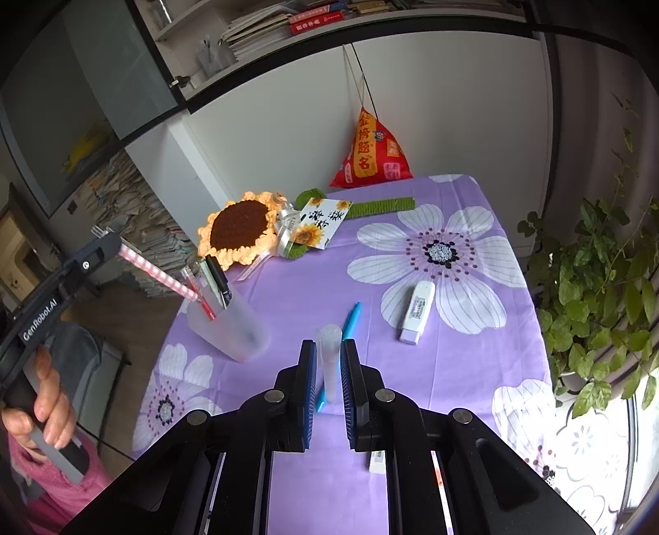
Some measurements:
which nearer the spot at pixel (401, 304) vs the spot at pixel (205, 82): The spot at pixel (401, 304).
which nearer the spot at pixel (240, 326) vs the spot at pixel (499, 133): The spot at pixel (240, 326).
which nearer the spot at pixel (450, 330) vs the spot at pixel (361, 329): The spot at pixel (450, 330).
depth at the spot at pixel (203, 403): 29 cm.
